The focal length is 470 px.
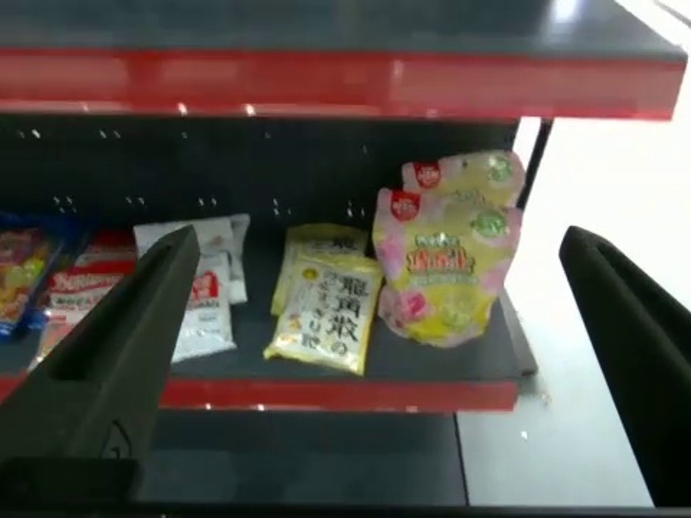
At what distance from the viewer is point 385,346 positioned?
2.122ft

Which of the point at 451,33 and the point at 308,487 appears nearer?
the point at 451,33

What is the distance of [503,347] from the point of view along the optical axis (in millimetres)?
650

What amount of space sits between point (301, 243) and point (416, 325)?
24.0 cm

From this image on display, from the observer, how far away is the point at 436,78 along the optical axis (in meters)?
0.314

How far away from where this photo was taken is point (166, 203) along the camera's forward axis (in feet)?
2.602

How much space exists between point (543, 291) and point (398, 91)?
1203 mm

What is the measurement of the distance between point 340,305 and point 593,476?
30.05 inches

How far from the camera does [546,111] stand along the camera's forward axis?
1.062 ft

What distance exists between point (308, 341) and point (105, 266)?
1.059 feet

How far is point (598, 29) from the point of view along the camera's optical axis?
0.337 m

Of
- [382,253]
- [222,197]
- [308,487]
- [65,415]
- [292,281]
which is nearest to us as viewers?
[65,415]

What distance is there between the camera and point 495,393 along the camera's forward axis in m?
0.621

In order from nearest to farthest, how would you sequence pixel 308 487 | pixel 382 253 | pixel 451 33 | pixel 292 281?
pixel 451 33 < pixel 382 253 < pixel 292 281 < pixel 308 487

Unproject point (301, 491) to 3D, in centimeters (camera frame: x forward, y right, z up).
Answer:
(90.3, -8.4, -44.5)

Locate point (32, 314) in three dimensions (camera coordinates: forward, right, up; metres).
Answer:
(0.664, -0.443, -0.079)

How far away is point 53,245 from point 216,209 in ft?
0.838

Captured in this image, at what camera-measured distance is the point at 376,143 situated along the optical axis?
712 millimetres

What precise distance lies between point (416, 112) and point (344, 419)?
81.1 centimetres

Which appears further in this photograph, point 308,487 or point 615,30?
point 308,487

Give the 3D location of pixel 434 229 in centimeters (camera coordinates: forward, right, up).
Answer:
(57.1, 10.7, 3.6)

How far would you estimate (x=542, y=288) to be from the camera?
4.515 ft

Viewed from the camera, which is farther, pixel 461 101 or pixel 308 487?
pixel 308 487
